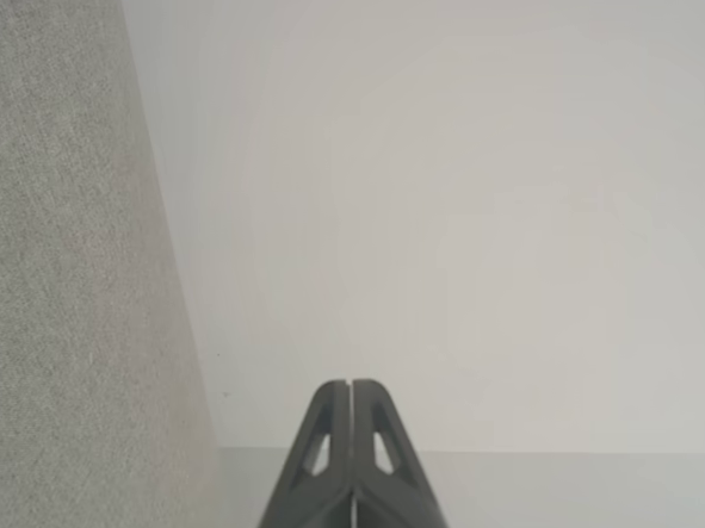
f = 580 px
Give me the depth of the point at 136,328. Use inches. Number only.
13.2
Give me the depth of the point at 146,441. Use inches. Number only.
13.2
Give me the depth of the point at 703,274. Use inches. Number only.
23.5
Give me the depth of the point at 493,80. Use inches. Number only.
22.2
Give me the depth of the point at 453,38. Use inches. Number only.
21.7
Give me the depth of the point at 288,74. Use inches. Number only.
22.5
